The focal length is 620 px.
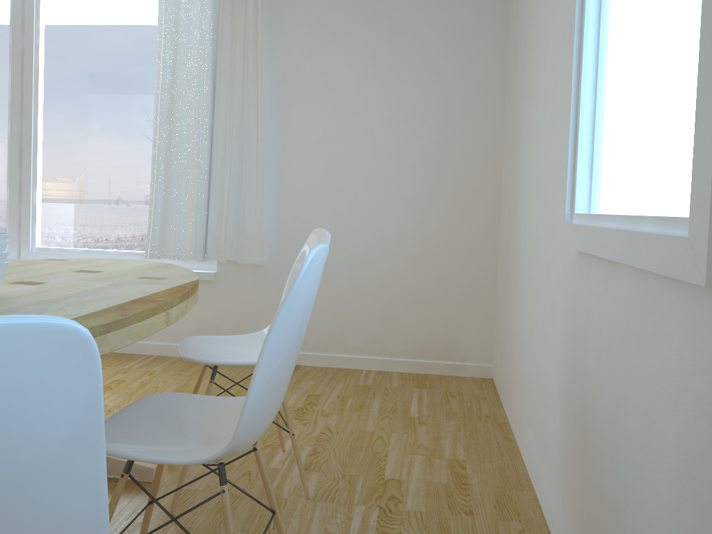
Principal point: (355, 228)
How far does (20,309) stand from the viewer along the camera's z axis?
1398 mm

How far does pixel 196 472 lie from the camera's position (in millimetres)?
2235

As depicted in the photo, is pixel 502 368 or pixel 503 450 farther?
pixel 502 368

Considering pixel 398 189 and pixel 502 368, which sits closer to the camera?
pixel 502 368

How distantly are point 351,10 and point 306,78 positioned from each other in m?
0.48

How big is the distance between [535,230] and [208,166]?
6.81ft

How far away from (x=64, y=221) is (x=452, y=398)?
2.71 metres

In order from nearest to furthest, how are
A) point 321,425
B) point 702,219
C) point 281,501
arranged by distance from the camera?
point 702,219
point 281,501
point 321,425

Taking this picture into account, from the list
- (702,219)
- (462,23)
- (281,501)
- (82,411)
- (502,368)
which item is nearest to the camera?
(82,411)

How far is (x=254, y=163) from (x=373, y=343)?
4.26 ft

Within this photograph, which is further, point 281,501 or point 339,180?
point 339,180

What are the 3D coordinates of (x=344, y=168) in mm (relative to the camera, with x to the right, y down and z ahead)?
(-69, -358, 3699)

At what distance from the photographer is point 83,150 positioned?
3989 mm

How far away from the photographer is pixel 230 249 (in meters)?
3.67

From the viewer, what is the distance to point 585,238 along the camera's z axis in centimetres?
146

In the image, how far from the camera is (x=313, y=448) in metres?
2.50

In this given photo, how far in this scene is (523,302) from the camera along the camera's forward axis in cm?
261

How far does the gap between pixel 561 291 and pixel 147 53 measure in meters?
3.10

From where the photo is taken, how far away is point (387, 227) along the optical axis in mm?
3681

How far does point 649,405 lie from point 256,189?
2.86 meters

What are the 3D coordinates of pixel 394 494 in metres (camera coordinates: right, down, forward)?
(0.13, 0.92, 2.12)

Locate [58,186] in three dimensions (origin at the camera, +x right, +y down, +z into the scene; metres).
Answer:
(-1.94, -0.27, 4.01)

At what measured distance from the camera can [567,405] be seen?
5.80ft
